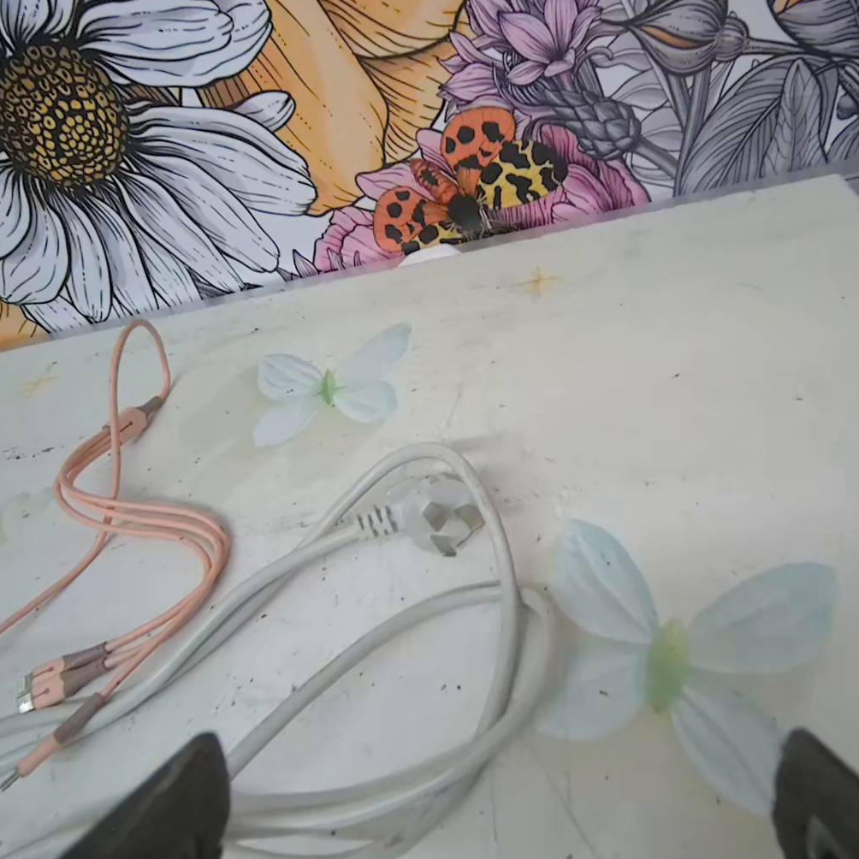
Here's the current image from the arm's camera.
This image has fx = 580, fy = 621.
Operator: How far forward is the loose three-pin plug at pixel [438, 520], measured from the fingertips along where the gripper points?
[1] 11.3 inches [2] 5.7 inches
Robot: [2] 5.7 inches
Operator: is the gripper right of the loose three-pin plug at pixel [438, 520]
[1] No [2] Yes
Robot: [2] Yes
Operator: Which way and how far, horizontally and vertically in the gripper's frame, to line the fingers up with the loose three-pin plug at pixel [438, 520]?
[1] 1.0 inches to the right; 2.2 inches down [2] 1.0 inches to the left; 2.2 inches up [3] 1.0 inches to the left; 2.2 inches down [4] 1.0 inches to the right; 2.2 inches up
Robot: [3] 1.0 inches to the left; 2.2 inches down
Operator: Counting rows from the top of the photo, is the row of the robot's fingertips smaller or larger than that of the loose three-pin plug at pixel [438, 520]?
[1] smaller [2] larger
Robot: [2] larger
